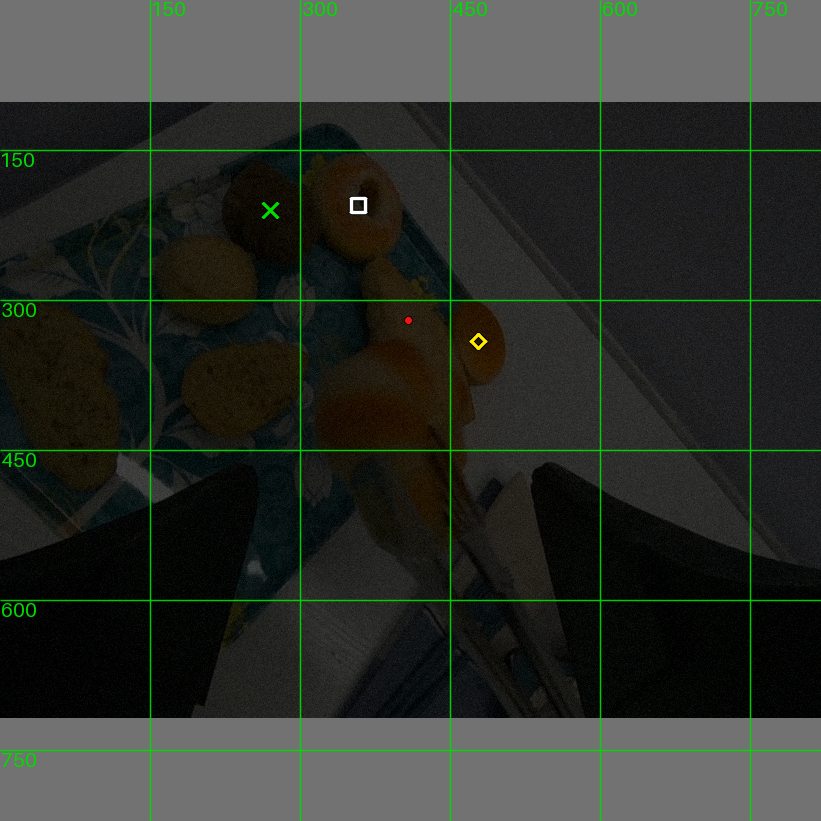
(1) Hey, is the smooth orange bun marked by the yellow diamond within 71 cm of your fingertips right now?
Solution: Yes.
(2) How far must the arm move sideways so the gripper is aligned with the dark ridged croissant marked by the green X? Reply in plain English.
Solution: To be in line with the dark ridged croissant marked by the green X, the fingertips should slide 9.2 cm to the left.
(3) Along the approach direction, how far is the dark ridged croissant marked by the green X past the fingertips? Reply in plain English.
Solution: Depth-wise, along the approach, the dark ridged croissant marked by the green X lies in front of the fingers by 24.6 cm.
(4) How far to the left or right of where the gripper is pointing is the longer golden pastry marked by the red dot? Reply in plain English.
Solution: I need to move sideways to line up with the longer golden pastry marked by the red dot, and the move is 0.2 cm to the right.
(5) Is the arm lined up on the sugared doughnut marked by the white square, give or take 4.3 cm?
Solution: No.
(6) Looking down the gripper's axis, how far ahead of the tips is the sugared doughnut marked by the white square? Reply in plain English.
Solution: Counting only the direction the gripper points, the sugared doughnut marked by the white square is ahead of the jaw tips by 31.7 cm.
